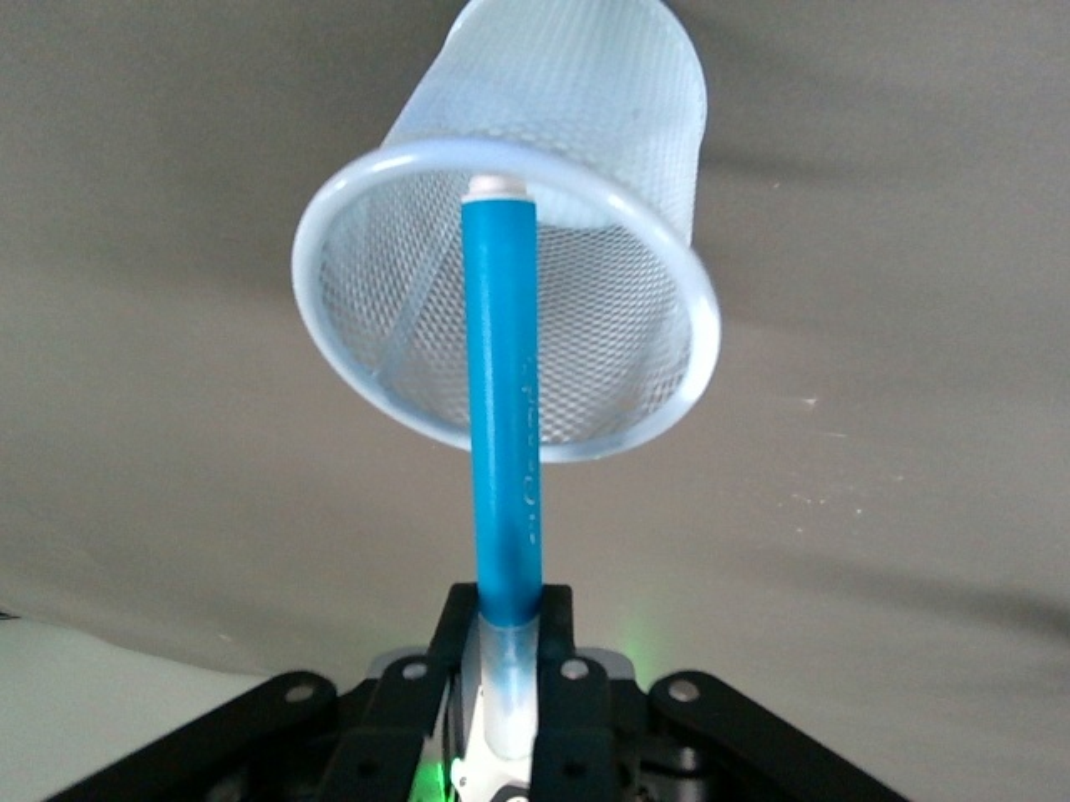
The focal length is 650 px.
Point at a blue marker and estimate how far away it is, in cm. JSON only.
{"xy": [499, 229], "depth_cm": 12.3}
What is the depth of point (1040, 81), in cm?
16.8
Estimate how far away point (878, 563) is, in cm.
35.2
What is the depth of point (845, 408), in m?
0.270
